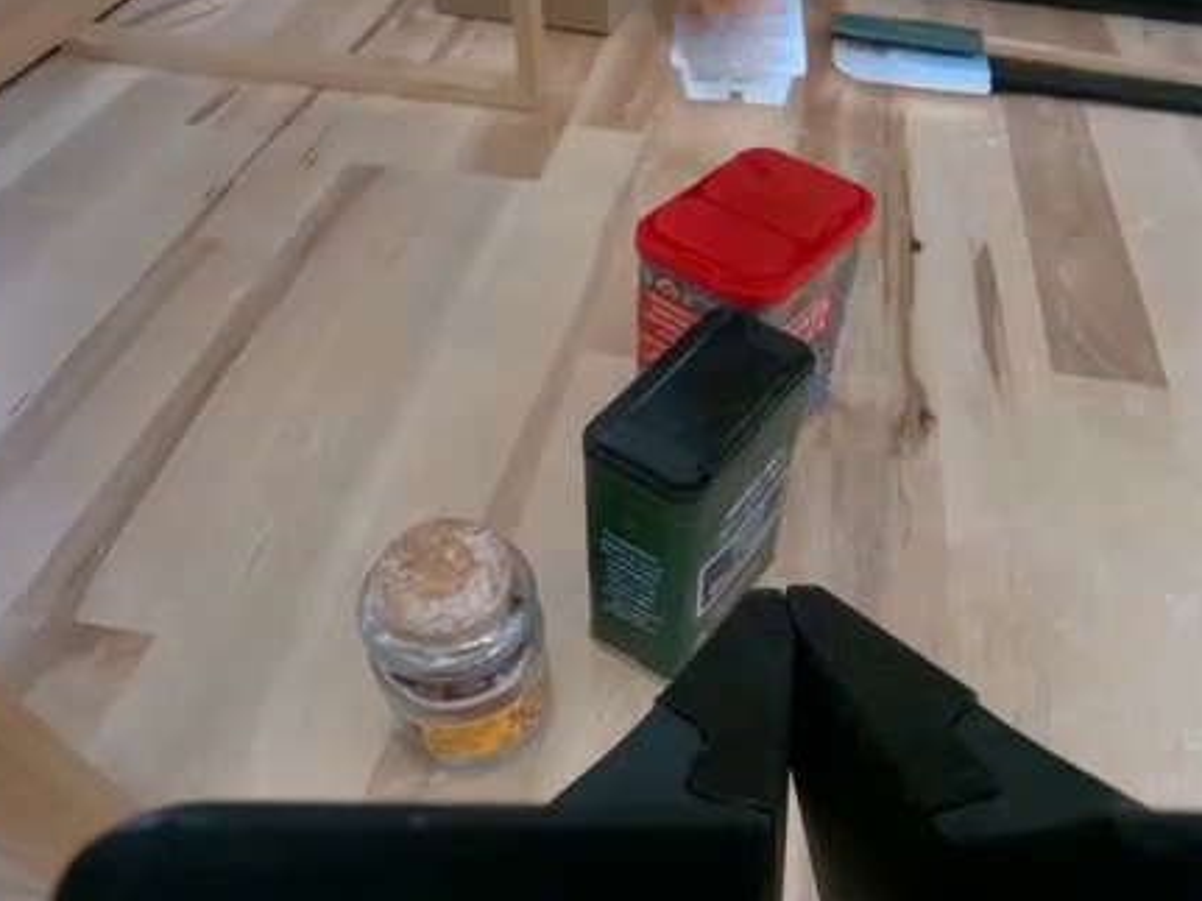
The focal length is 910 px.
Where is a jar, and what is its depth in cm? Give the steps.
Location: (447, 601)
Edge pixels: (373, 669), (543, 613)
Size in the image = √((543 - 373)² + (669 - 613)²) = 179 px
Actual size ≈ 3.8 cm
Distance = focal length · actual size / size in the image = 910 · 3.8 / 179 = 19.3 cm
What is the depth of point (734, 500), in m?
0.209
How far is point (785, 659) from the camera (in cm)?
8.4
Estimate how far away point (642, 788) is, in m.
0.061
